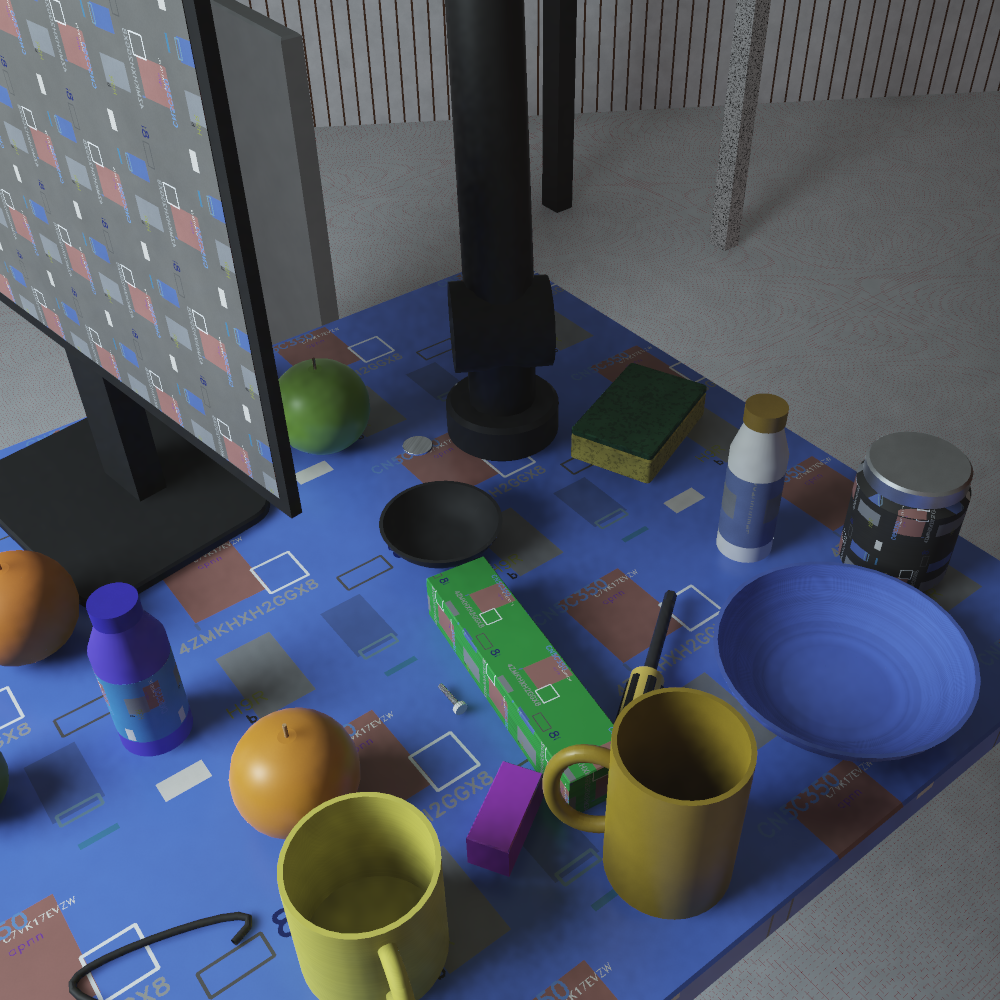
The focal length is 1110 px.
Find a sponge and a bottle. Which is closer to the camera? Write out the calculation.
Sponge: pixel (638, 422), depth ~ 93.0 cm
Bottle: pixel (137, 672), depth ~ 67.1 cm
Depths: 67.1 < 93.0
Closer: bottle
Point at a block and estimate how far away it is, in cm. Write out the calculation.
Pixel: (505, 818)
Opposite edges: (483, 867), (526, 768)
Size in pixels = sqrt((526 - 483)**2 + (867 - 768)**2) = 108 px
True size ~ 6.3 cm
Distance from the camera = focal length * true size / size in pixels = 1110 * 6.3 / 108 = 64.8 cm
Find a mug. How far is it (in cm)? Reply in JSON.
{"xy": [653, 829], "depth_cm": 57.8}
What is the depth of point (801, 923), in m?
1.544
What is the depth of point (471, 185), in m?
0.837
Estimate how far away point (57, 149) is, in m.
0.653
